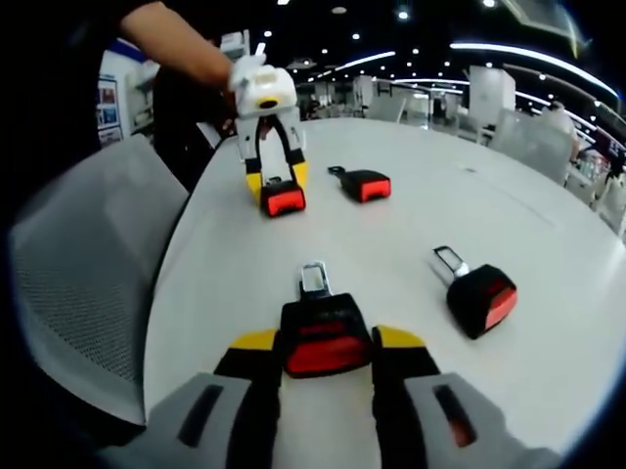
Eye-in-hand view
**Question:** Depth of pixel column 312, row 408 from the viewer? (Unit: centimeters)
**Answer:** 8.7 centimeters

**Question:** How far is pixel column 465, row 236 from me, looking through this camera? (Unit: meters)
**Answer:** 0.194 meters

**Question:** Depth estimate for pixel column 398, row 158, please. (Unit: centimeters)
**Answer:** 43.7 centimeters

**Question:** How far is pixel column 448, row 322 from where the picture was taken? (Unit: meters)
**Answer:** 0.120 meters

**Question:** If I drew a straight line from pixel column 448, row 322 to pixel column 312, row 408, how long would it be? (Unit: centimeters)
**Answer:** 10.9 centimeters

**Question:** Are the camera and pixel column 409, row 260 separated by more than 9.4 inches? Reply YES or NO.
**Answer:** NO

